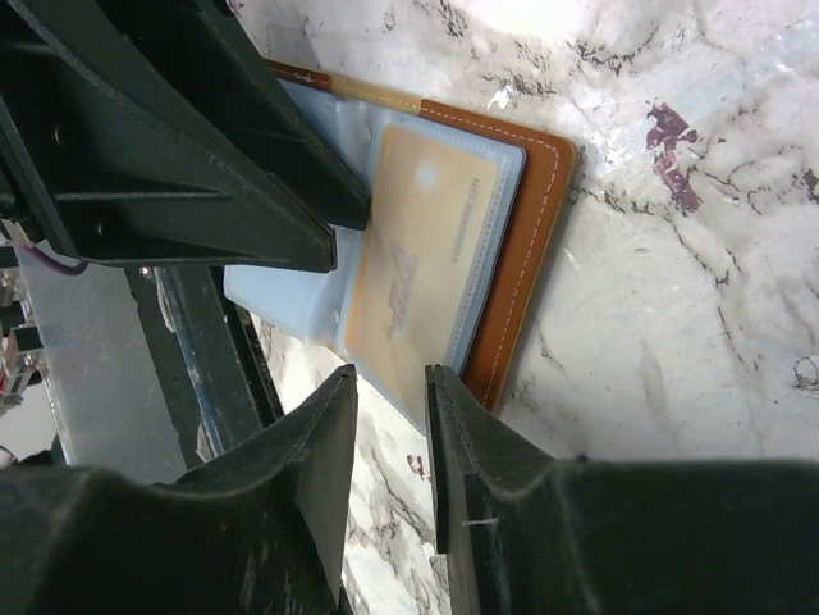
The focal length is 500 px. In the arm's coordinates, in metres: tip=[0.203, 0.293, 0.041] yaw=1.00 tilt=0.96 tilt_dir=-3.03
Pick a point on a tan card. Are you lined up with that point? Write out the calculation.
Tan card: pixel (433, 186)
Going straight down, the gripper lands at: (434, 363)
Error right in the image ~ 0.002 m
Error up in the image ~ 0.055 m
Image right, in the arm's axes = (cos(yaw), sin(yaw)) = (cos(1.00), sin(1.00)) = (0.540, 0.841)
Image up, in the arm's axes = (-sin(yaw), cos(yaw)) = (-0.841, 0.540)
Move = error right * image right + error up * image up = 0.002 * (0.540, 0.841) + 0.055 * (-0.841, 0.540) = (-0.045, 0.031) m
Target = tip + move = (0.203, 0.293) + (-0.045, 0.031) = (0.158, 0.324) m
Length of the move = sqrt((-0.045)**2 + 0.031**2) = 0.055 m
Lined up (within 0.02 m)? 0.055 >= 0.02, so no
